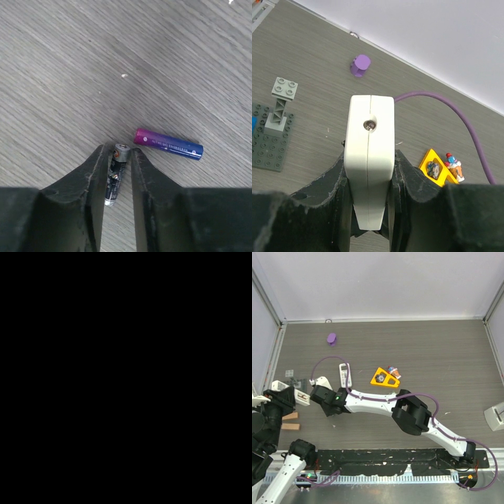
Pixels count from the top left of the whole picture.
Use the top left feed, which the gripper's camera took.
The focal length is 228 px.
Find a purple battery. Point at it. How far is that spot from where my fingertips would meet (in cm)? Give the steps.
Where the fingertips would meet: at (118, 152), depth ≈ 14.9 cm
Purple battery: at (168, 144), depth ≈ 14.0 cm
Forward = object depth - fingertip depth = 14.0 - 14.9 = -0.9 cm
Right of the fingertips ≈ 3.1 cm
Down from the fingertips ≈ -0.6 cm
Total distance = sqrt(forward^2 + right^2 + down^2) = sqrt((-0.9)^2 + 3.1^2 + (-0.6)^2) = 3.3 cm
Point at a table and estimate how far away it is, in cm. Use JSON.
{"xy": [30, 79], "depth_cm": 14.6}
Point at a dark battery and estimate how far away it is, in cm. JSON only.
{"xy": [114, 181], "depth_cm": 14.9}
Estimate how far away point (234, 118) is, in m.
0.142
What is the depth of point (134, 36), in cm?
13.5
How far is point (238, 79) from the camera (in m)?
0.136
